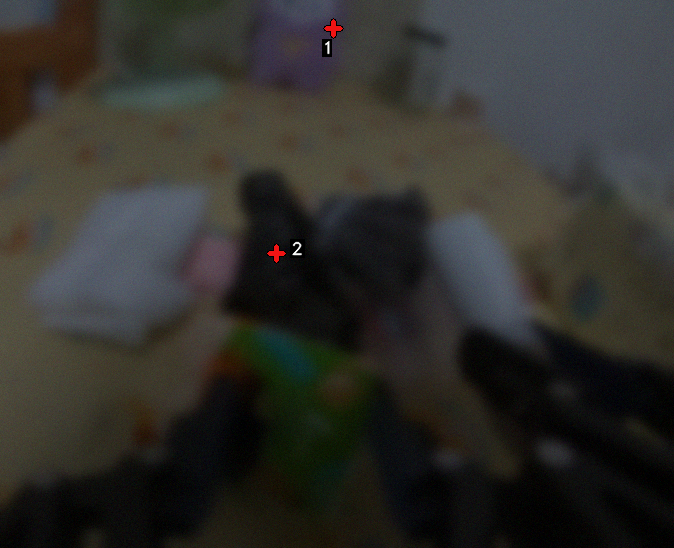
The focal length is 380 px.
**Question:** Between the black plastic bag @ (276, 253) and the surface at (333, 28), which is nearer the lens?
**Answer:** The black plastic bag @ (276, 253), it seems.

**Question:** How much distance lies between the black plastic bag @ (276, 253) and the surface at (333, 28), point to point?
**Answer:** 18.6 in or so.

